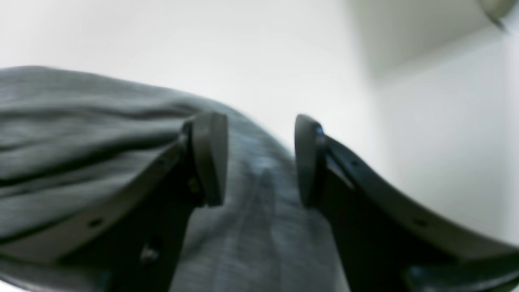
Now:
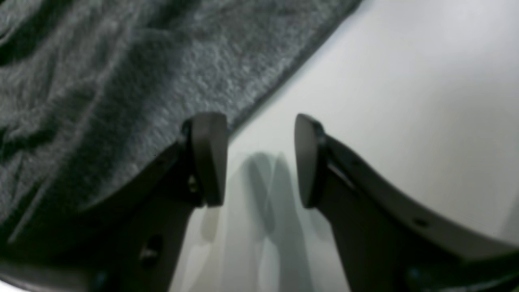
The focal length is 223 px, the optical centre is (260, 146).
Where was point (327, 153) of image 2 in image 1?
on the gripper
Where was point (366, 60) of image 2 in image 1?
out of view
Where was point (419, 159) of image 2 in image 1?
out of view
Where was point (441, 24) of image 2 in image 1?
out of view
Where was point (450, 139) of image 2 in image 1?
out of view
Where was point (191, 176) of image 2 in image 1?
on the gripper
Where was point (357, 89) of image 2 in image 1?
out of view
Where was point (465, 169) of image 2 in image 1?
out of view
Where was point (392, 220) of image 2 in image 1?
on the gripper
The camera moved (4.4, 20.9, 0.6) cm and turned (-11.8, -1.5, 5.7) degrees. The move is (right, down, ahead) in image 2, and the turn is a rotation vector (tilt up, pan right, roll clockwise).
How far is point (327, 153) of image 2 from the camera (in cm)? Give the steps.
In image 1: it moves with the camera, so can't triangulate
Estimated depth: about 8.2 cm
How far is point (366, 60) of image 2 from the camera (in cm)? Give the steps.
In image 1: out of view, so can't triangulate
Estimated depth: about 13.5 cm
